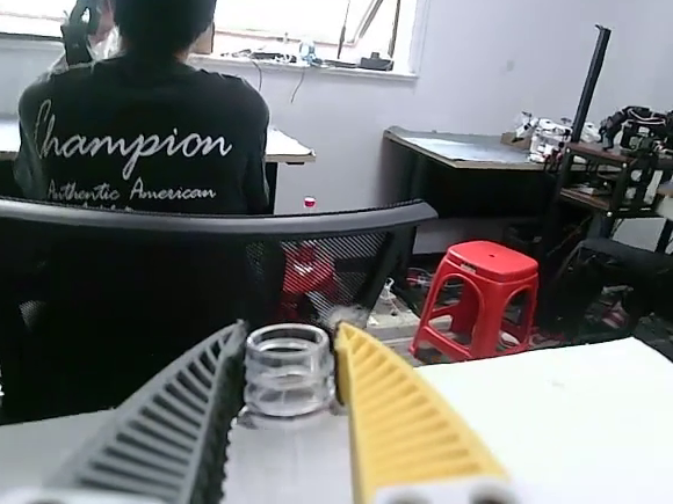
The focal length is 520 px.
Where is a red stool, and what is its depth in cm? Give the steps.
Pixel: (493, 271)
Opposite edges: (428, 294), (532, 312)
Size in pixels = √((532 - 428)² + (312 - 294)²) = 106 px
Real size ≈ 36.4 cm
Distance = focal length × real size / size in pixels = 520 × 36.4 / 106 = 178.6 cm
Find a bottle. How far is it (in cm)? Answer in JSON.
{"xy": [290, 377], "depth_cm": 12.5}
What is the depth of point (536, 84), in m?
2.391
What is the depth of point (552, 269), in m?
2.073
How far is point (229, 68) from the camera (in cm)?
196.2
